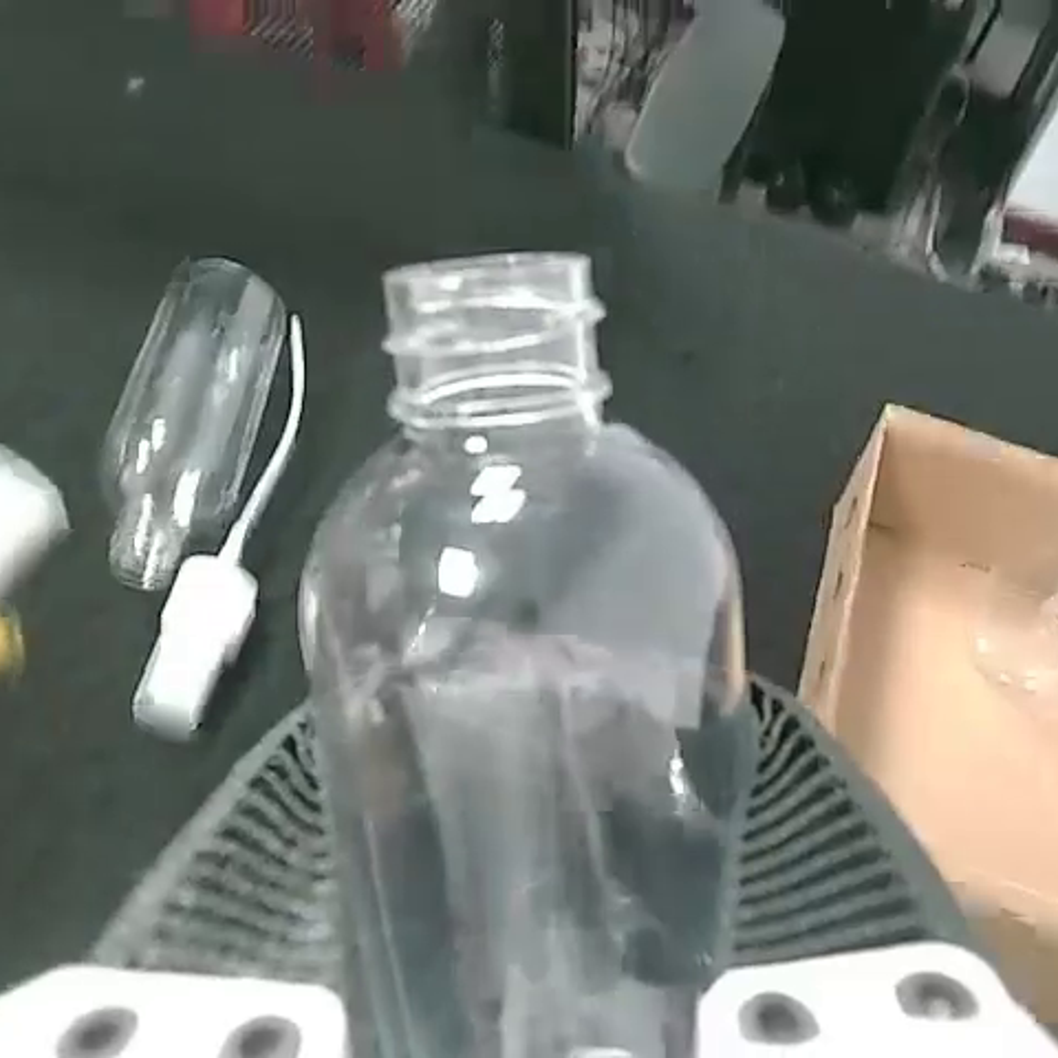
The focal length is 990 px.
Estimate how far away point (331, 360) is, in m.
0.349
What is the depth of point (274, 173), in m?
0.404
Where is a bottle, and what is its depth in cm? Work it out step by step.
Location: (179, 441)
Edge pixels: (117, 405), (253, 445)
Size in pixels = √((253 - 117)² + (445 - 405)²) = 142 px
Real size ≈ 4.9 cm
Distance = focal length × real size / size in pixels = 990 × 4.9 / 142 = 34.2 cm
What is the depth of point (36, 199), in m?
0.379
